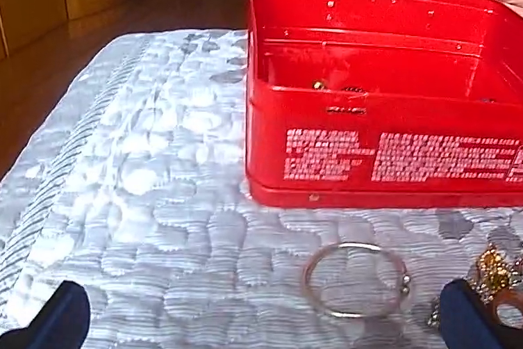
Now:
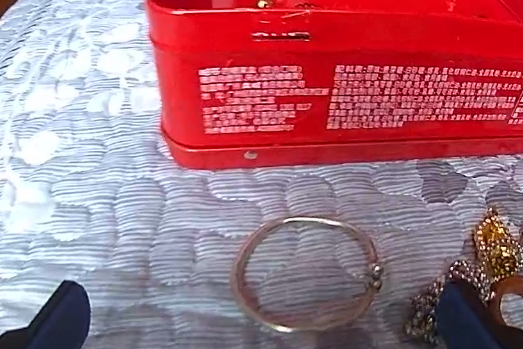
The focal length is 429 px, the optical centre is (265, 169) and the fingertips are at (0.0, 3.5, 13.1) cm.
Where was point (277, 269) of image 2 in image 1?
[333, 277]
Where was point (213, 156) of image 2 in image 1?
[286, 196]
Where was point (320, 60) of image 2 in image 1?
[371, 128]
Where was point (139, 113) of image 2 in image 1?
[222, 163]
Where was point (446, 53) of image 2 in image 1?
[459, 128]
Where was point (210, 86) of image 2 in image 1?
[293, 143]
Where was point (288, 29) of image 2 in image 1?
[352, 105]
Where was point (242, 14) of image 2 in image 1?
[321, 92]
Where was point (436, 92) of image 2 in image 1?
[451, 155]
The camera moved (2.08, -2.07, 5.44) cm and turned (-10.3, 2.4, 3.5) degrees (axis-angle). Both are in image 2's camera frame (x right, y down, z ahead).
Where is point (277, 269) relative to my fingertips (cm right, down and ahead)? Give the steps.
In image 1: (333, 277)
Lens distortion: small
With the camera's turn undone = (333, 277) rotated by (10.3, -2.4, -3.5) degrees = (317, 194)
Parallax in y = 194 − 269 = -75 px
Pixels from centre = 194 − 169 = 25 px
Depth = (focal length × move down − pixels from centre × move ahead) / parallax = (429 × (-2.07) − 25 × 5.44) / (-75) = (-888.03 − 136) / (-75) = -1024.03 / (-75) = 13.7 cm
Right of the camera = (x − centre x) × depth / focal length = (277 − 265) × 13.7 / 429 = 0.4 cm
Down from the camera = (y − centre y) × depth / focal length = (269 − 169) × 13.7 / 429 = 3.2 cm
From the fingertips = (right, down, depth) − fingertips = (0.4, 3.2, 13.7) − (0.0, 3.5, 13.1) = (0.4, -0.3, 0.6) cm
If I closed now, would that point be between the fingertips? maybe
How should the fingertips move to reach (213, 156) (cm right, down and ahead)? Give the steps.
In image 1: (286, 196)
Lens distortion: small
With the camera's turn undone = (286, 196) rotated by (10.3, -2.4, -3.5) degrees = (267, 118)
Parallax in x = 267 − 213 = 54 px
Pixels from centre = 267 − 265 = 2 px
Depth = (focal length × move right − pixels from centre × move ahead) / parallax = (429 × 2.08 − 2 × 5.44) / 54 = (892.32 − 10.88) / 54 = 881.44 / 54 = 16.3 cm
Right of the camera = (x − centre x) × depth / focal length = (213 − 265) × 16.3 / 429 = -2.0 cm
Down from the camera = (y − centre y) × depth / focal length = (156 − 169) × 16.3 / 429 = -0.5 cm
From the fingertips = (right, down, depth) − fingertips = (-2.0, -0.5, 16.3) − (0.0, 3.5, 13.1) = (-2.0, -4.0, 3.2) cm
If I closed now, would that point be between the fingertips? no
